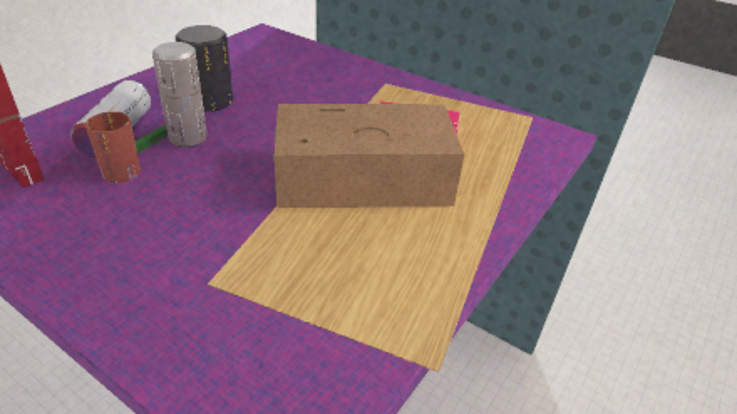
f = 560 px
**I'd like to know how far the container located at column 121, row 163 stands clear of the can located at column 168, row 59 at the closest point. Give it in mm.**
About 57 millimetres

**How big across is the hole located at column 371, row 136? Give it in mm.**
About 46 millimetres

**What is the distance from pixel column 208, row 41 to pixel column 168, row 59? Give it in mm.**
About 116 millimetres

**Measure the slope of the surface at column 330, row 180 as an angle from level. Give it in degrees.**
About 90°

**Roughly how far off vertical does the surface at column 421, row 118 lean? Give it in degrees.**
About 90°

